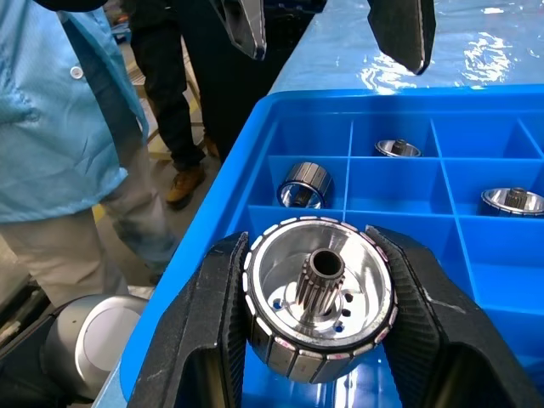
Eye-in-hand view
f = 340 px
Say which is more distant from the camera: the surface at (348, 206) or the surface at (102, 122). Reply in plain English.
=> The surface at (102, 122), it's more distant.
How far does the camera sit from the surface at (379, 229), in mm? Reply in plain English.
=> Roughly 93 mm from the viewpoint.
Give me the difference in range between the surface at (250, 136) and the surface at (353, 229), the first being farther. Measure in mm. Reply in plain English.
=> Approximately 129 mm.
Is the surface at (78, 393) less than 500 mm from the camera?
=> Yes.
